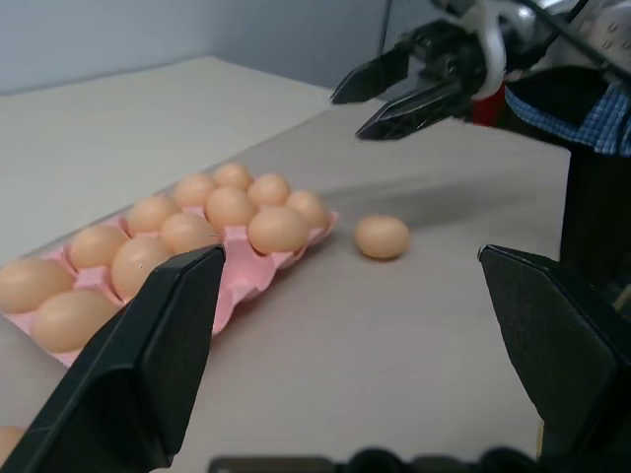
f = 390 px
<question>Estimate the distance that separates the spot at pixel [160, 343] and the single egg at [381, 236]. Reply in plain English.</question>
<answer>That's roughly 274 mm.</answer>
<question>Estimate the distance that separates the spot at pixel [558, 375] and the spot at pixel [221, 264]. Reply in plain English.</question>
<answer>That's roughly 77 mm.</answer>
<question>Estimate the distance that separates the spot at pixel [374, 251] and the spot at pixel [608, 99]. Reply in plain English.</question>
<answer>That's roughly 635 mm.</answer>
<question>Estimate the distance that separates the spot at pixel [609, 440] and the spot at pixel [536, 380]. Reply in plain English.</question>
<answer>That's roughly 17 mm.</answer>
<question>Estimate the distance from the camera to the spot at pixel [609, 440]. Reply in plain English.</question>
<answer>It's roughly 63 mm from the lens.</answer>
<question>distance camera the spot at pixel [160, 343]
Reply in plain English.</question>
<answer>I'd estimate 63 mm.</answer>
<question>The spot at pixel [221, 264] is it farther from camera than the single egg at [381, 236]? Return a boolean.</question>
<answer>false</answer>
